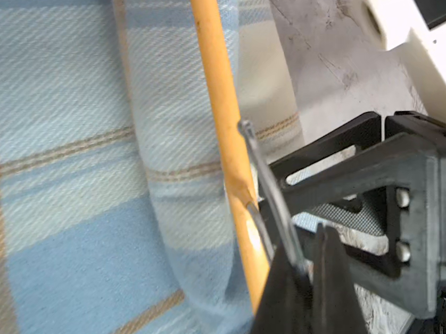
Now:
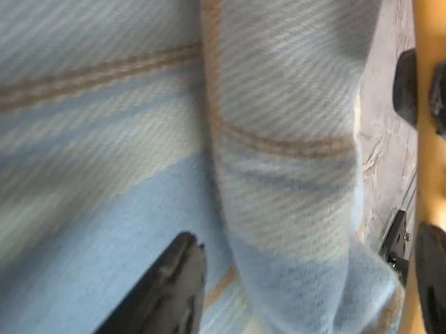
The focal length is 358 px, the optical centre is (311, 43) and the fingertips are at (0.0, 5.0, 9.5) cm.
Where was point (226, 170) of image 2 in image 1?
[154, 201]
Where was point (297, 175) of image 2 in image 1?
[187, 192]
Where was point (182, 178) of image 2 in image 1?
[133, 212]
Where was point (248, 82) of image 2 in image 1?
[148, 138]
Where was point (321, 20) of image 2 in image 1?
[184, 94]
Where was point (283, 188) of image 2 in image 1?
[181, 203]
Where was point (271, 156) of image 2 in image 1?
[169, 183]
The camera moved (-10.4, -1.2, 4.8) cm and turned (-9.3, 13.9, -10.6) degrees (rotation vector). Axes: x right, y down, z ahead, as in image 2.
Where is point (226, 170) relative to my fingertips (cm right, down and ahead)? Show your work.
In image 1: (154, 201)
Lens distortion: small
With the camera's turn undone = (154, 201) rotated by (9.3, -13.9, 10.6) degrees = (23, 112)
Shift in x = 23 - 226 = -203 px
Pixels from centre = 23 - 311 = -288 px
Depth = (focal length * move right - pixels from centre * move ahead) / shift = (358 * (-10.4) - (-288) * 4.8) / (-203) = (-3723.2 - (-1382.4)) / (-203) = -2340.8 / (-203) = 11.5 cm
Right of the camera ≈ -2.7 cm
Down from the camera ≈ 3.8 cm
From the fingertips = (right, down, depth) - fingertips = (-2.7, 3.8, 11.5) - (0.0, 5.0, 9.5) = (-2.7, -1.2, 2.0) cm
Between the fingers? no
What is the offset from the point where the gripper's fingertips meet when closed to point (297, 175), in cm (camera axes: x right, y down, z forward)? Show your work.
In image 1: (187, 192)
Lens distortion: small
With the camera's turn undone = (187, 192) rotated by (9.3, -13.9, 10.6) degrees = (65, 107)
Shift in x = 65 - 297 = -232 px
Pixels from centre = 65 - 311 = -246 px
Depth = (focal length * move right - pixels from centre * move ahead) / shift = (358 * (-10.4) - (-246) * 4.8) / (-232) = (-3723.2 - (-1180.8)) / (-232) = -2542.4 / (-232) = 11.0 cm
Right of the camera ≈ -0.4 cm
Down from the camera ≈ 3.7 cm
From the fingertips = (right, down, depth) - fingertips = (-0.4, 3.7, 11.0) - (0.0, 5.0, 9.5) = (-0.4, -1.3, 1.5) cm
Between the fingers? no
